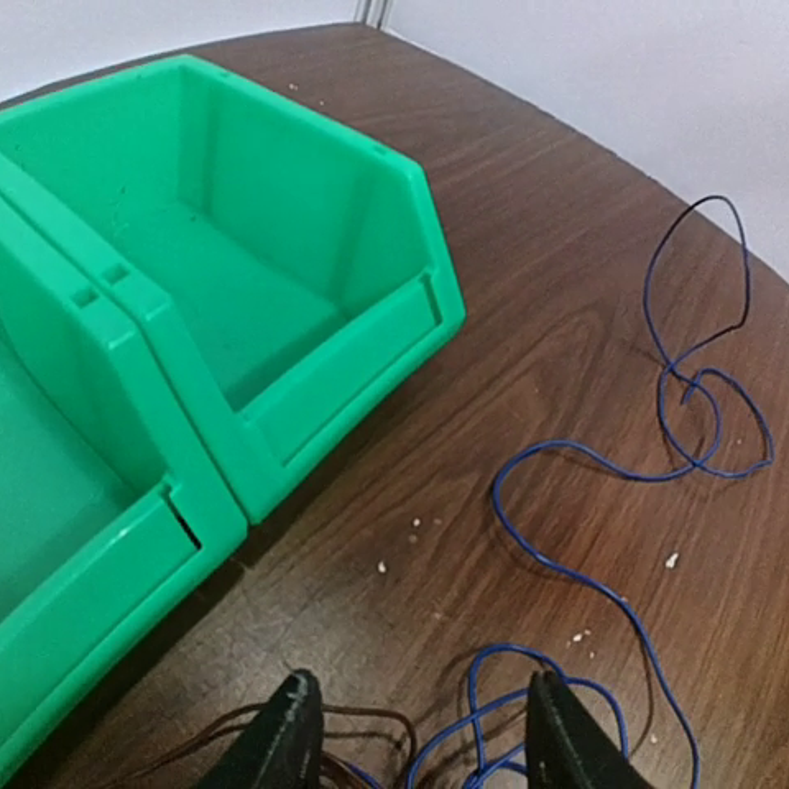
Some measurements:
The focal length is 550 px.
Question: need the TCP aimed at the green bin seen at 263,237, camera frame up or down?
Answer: Up.

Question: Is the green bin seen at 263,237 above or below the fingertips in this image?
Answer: Above.

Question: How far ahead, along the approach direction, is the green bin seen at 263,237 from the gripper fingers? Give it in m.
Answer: 0.188 m.

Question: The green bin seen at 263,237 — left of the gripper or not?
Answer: Yes.

